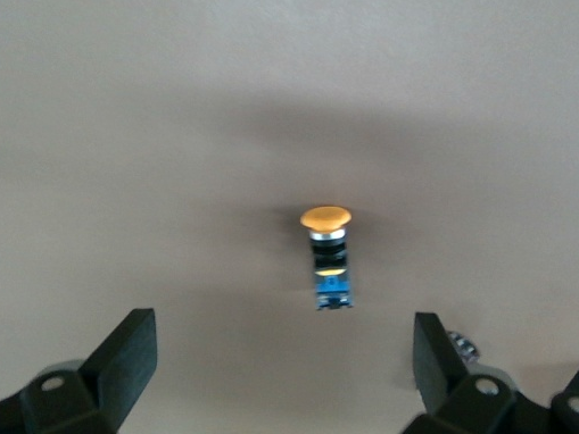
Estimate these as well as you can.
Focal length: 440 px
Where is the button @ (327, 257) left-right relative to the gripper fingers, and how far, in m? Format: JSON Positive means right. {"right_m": 0.020}
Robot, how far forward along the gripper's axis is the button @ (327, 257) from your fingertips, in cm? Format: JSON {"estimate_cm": 18.4}
